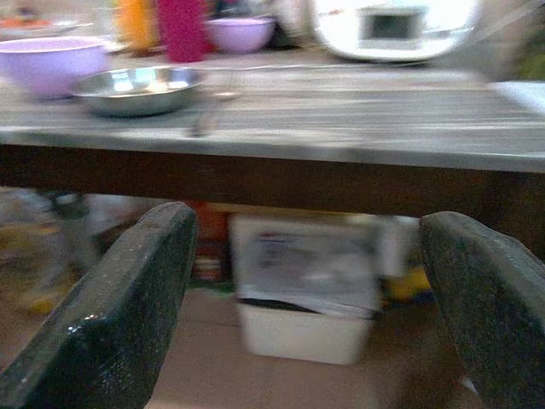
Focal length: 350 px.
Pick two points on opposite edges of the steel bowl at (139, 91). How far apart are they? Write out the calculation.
Real size ≈ 12.6 cm
Edge pixels: (79, 97), (197, 87)
Size in the image = sqrt((197 - 79)^2 + (97 - 87)^2) = 118 px
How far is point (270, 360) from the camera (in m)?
0.912
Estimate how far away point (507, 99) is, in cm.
45.0
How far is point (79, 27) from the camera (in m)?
0.897
